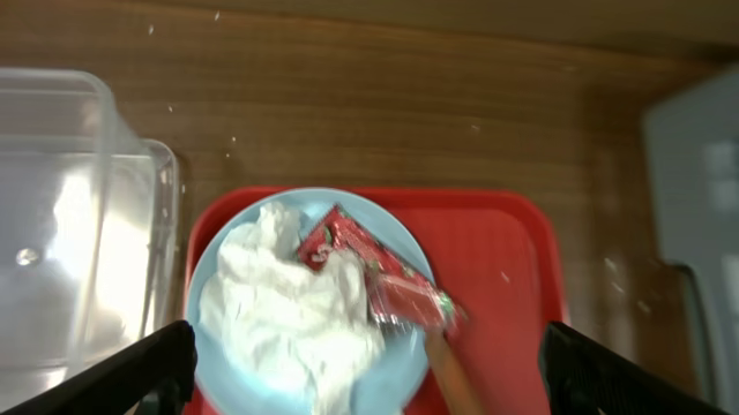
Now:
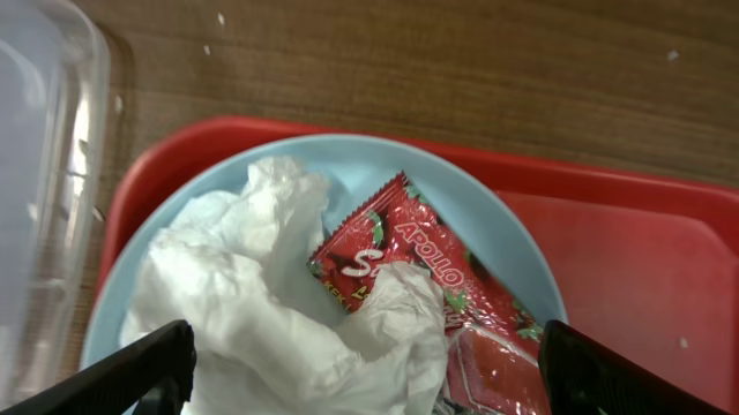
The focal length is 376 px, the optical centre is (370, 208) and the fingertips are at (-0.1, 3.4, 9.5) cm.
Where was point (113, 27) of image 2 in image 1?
[178, 150]
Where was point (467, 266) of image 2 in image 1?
[372, 244]
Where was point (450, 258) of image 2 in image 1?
[367, 245]
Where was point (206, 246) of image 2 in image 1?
[244, 245]
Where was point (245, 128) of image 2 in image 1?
[253, 192]
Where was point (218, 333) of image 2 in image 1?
[257, 281]
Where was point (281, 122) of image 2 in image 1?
[271, 186]
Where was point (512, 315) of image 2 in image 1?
[402, 269]
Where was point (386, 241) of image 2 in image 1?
[332, 240]
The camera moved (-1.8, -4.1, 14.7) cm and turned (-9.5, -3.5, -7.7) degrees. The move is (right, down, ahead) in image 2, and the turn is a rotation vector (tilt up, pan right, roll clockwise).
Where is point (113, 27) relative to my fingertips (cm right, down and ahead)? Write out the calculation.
Match in image 1: (178, 150)
Lens distortion: small
With the camera's turn undone = (178, 150) rotated by (9.5, 3.5, 7.7) degrees = (212, 62)
Parallax in x = 212 − 113 = 99 px
Pixels from centre = 212 − 370 = -158 px
Depth = (focal length × move right − pixels from centre × move ahead) ÷ parallax = (376 × (-1.8) − (-158) × 14.7) ÷ 99 = (-676.8 − (-2322.6)) ÷ 99 = 1645.8 ÷ 99 = 16.6 cm
Right of the camera ≈ -11.5 cm
Down from the camera ≈ -8.2 cm
Offset = (right, down, depth) − fingertips = (-11.5, -8.2, 16.6) − (-0.1, 3.4, 9.5) = (-11.4, -11.6, 7.1) cm
Is that point where the fingertips would close? no
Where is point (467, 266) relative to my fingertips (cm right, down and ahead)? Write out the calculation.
Match in image 1: (372, 244)
Lens distortion: small
With the camera's turn undone = (372, 244) rotated by (9.5, 3.5, 7.7) degrees = (394, 183)
Parallax in y = 183 − 266 = -83 px
Pixels from centre = 183 − 208 = -25 px
Depth = (focal length × move down − pixels from centre × move ahead) ÷ parallax = (376 × (-4.1) − (-25) × 14.7) ÷ (-83) = (-1541.6 − (-367.5)) ÷ (-83) = -1174.1 ÷ (-83) = 14.1 cm
Right of the camera = (x − centre x) × depth ÷ focal length = (467 − 370) × 14.1 ÷ 376 = 3.6 cm
Down from the camera = (y − centre y) × depth ÷ focal length = (266 − 208) × 14.1 ÷ 376 = 2.2 cm
Offset = (right, down, depth) − fingertips = (3.6, 2.2, 14.1) − (-0.1, 3.4, 9.5) = (3.7, -1.2, 4.6) cm
Is that point where the fingertips would close? no
